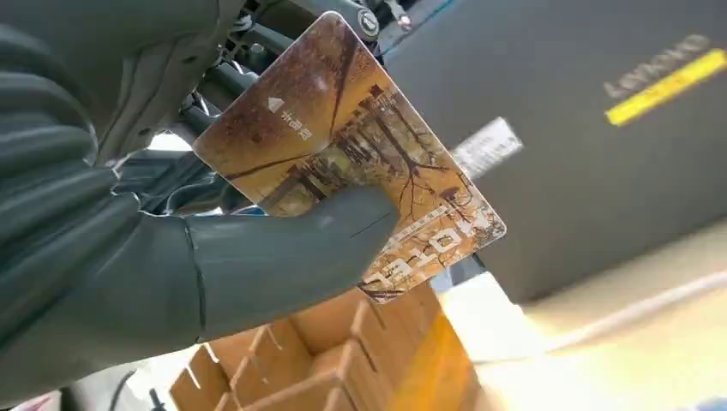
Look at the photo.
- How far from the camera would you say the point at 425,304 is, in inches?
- 10 inches
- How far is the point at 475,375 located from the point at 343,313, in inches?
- 4 inches
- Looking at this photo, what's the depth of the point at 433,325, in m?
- 0.25 metres
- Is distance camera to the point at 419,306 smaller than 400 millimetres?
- yes
